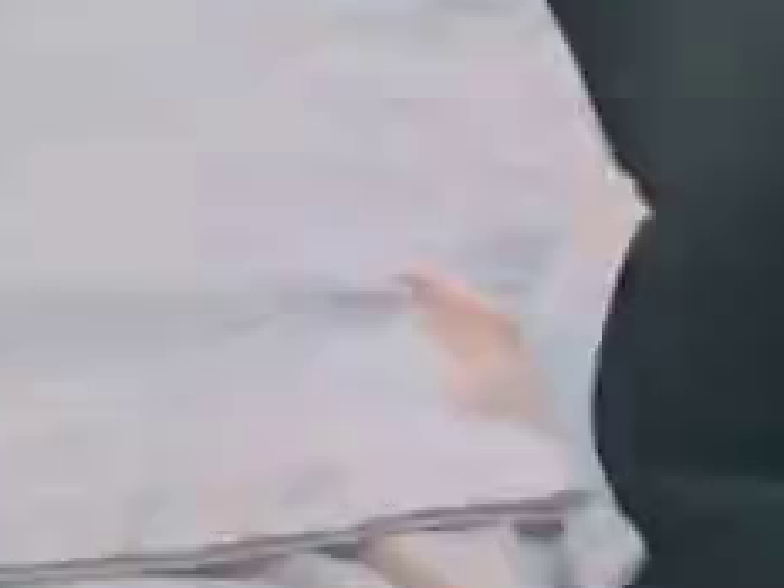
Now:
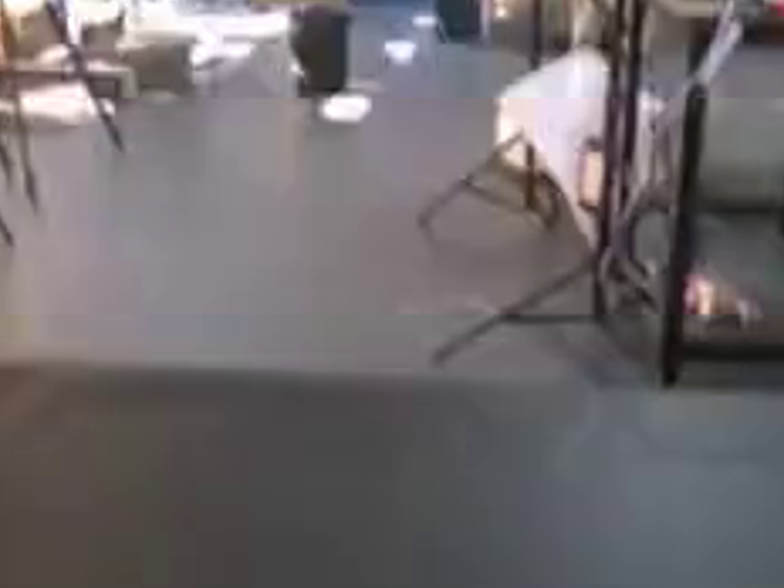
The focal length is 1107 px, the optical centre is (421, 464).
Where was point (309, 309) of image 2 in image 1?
out of view
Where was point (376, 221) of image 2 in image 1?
out of view
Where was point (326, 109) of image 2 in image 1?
out of view
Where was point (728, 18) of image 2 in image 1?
out of view
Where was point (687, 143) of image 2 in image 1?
out of view
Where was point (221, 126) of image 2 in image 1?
out of view
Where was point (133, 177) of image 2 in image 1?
out of view
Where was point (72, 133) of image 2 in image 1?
out of view
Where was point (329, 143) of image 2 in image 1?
out of view
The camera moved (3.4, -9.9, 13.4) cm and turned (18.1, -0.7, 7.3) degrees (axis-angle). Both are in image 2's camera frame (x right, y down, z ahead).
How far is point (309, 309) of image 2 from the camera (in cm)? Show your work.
Same point in image 1: out of view, so can't triangulate
Depth by eye ≈ 299.7 cm
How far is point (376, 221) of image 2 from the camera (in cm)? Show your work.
Same point in image 1: out of view, so can't triangulate
Depth by eye ≈ 363.9 cm
